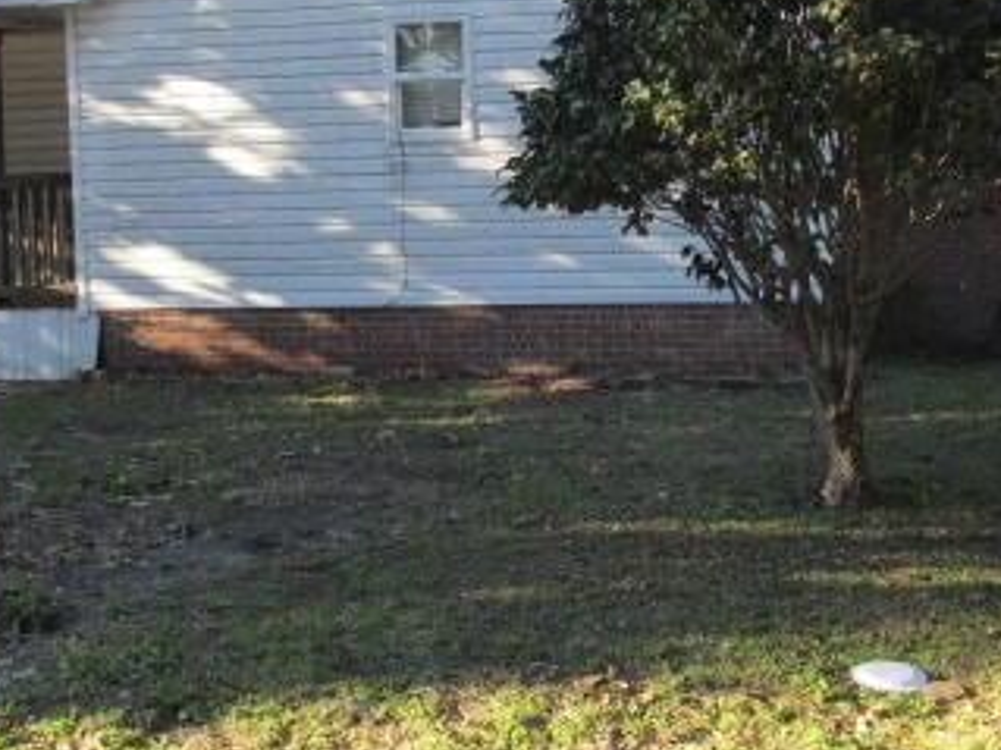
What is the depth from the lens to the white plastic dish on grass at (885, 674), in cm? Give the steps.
Edges: (849, 674), (931, 679)
Physical span across the line of sight ≈ 26.2 cm
Span in pixels = sqrt((931 - 849)^2 + (679 - 674)^2) = 82 px
Focal length ≈ 1650 px
Distance from the camera = focal length * physical span / span in pixels = 1650 * 26.2 / 82 = 527.2 cm
